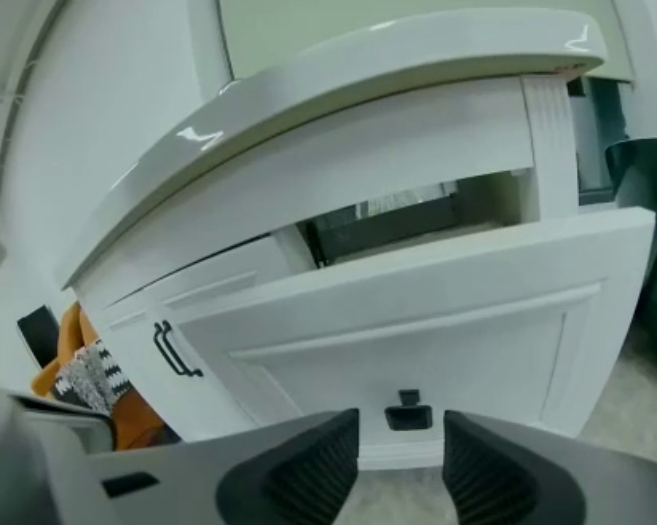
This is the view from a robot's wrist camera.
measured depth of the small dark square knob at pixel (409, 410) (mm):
132
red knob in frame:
false
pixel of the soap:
no soap in view
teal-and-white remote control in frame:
false
